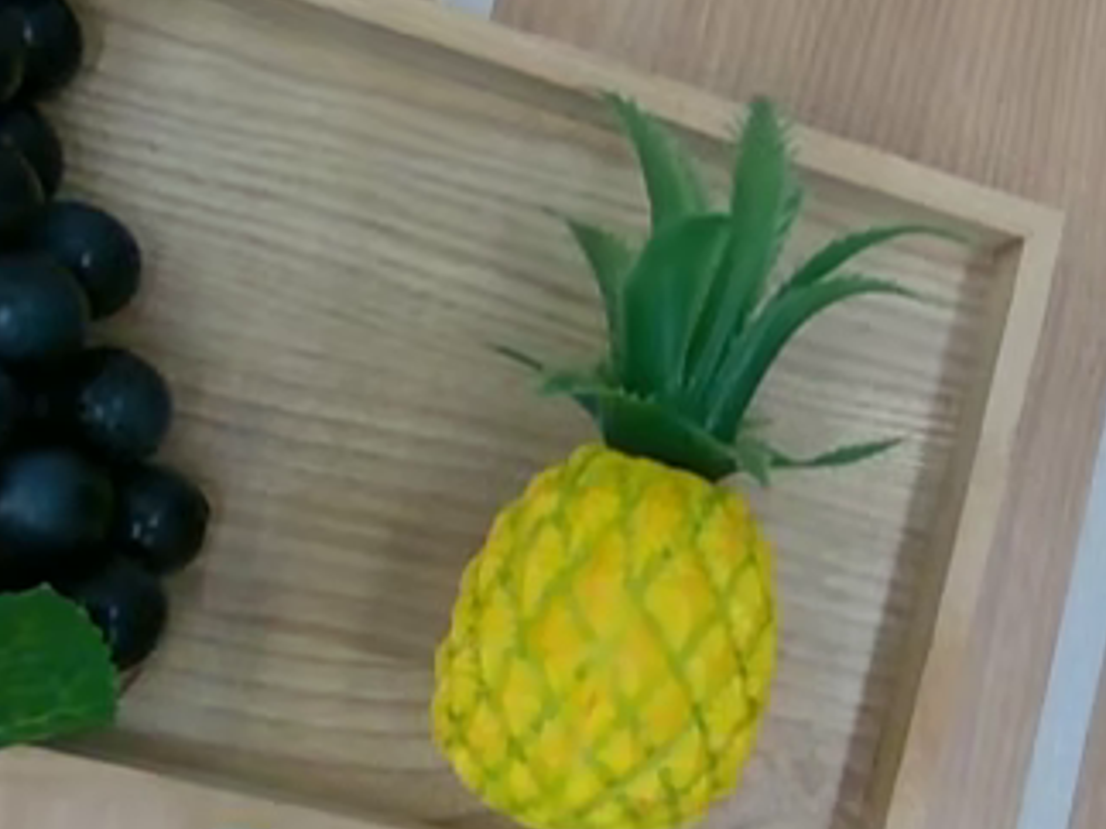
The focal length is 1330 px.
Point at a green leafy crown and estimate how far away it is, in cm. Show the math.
Position in the image: (696, 320)
Edge pixels: (673, 464), (792, 168)
Size in the image = √((792 - 673)² + (464 - 168)²) = 319 px
Physical size ≈ 5.2 cm
Distance from the camera = focal length × physical size / size in the image = 1330 × 5.2 / 319 = 21.7 cm
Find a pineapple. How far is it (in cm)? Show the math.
Position in the image: (607, 662)
Edge pixels: (522, 819), (790, 178)
Size in the image = √((790 - 522)² + (819 - 178)²) = 695 px
Physical size ≈ 11.3 cm
Distance from the camera = focal length × physical size / size in the image = 1330 × 11.3 / 695 = 21.6 cm
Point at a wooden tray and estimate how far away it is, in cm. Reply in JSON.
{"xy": [340, 159], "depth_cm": 26.2}
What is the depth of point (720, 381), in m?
0.225
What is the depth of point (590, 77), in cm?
25.6
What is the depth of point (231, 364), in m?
0.256
